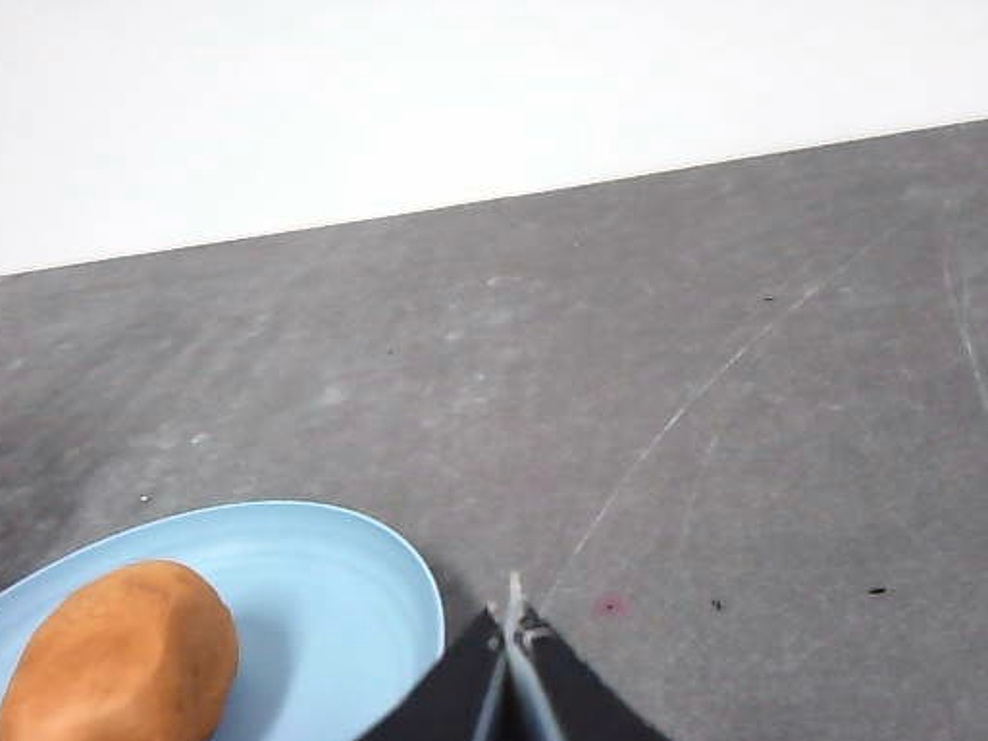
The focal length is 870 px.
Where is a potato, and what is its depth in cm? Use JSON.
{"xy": [120, 682], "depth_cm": 24.2}
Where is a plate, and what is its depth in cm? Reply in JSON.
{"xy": [330, 595], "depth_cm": 33.6}
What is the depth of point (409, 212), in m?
0.772
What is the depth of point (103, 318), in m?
0.675
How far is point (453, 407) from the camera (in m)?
0.457
